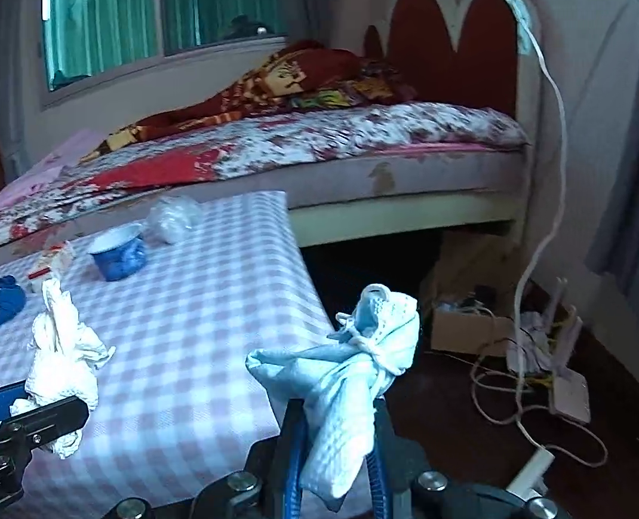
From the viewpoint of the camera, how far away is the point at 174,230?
50.6 cm

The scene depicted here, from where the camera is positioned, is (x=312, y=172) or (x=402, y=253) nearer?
(x=312, y=172)

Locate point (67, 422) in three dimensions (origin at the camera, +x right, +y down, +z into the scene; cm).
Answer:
(-12.9, 7.5, 13.8)

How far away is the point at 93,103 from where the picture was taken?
5.730ft

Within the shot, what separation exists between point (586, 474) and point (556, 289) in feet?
1.634

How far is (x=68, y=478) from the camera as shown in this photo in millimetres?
204

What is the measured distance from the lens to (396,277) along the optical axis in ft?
3.677

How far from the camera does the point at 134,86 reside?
178.2 cm

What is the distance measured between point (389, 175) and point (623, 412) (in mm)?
804

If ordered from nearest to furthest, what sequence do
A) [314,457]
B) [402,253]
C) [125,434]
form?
[314,457], [125,434], [402,253]

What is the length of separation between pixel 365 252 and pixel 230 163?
50.0 centimetres

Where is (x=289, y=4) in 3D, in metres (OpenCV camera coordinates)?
(-0.182, -1.482, 1.731)

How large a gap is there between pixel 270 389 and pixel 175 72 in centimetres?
220.3

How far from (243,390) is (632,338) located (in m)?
0.864

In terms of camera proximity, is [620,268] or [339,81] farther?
[339,81]

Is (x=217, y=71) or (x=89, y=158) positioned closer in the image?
(x=89, y=158)

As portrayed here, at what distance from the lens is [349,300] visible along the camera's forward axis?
109.2cm

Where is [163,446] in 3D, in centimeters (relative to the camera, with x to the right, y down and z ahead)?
(-11.3, 12.9, 22.0)

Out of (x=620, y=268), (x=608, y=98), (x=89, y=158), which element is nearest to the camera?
(x=620, y=268)

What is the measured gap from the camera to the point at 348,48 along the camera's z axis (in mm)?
1937

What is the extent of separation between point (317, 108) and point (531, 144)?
872mm

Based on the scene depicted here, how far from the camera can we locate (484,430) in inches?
25.33

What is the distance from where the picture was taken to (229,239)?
1.651ft
